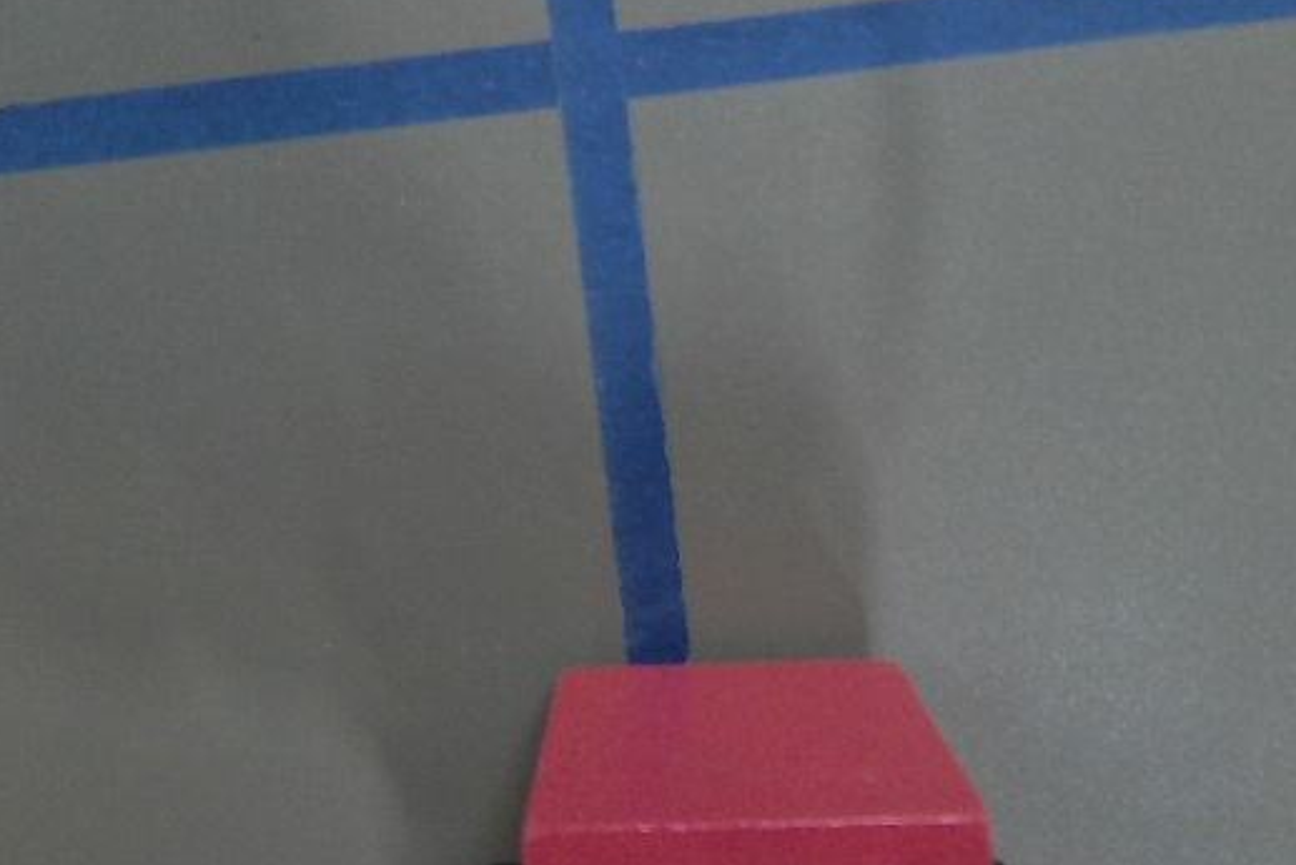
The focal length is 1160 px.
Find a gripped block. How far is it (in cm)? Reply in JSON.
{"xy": [750, 775], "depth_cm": 13.7}
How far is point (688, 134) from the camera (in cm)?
17.6
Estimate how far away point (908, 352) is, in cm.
17.9
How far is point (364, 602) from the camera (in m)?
0.180
